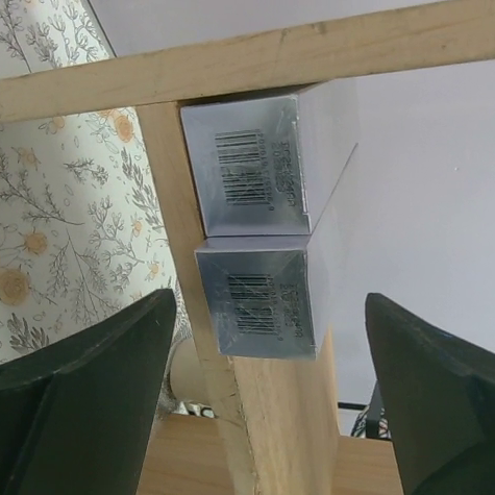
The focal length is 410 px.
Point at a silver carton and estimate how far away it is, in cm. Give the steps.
Location: (270, 153)
Endpoints: (267, 94), (292, 234)
Apparent size = sqrt((292 - 267)^2 + (234 - 94)^2) = 142 px
Physical size: about 4.3 cm
Distance = focal length * physical size / apparent size = 410 * 4.3 / 142 = 12.4 cm
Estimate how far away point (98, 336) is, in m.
0.098
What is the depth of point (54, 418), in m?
0.071
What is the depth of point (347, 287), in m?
0.656
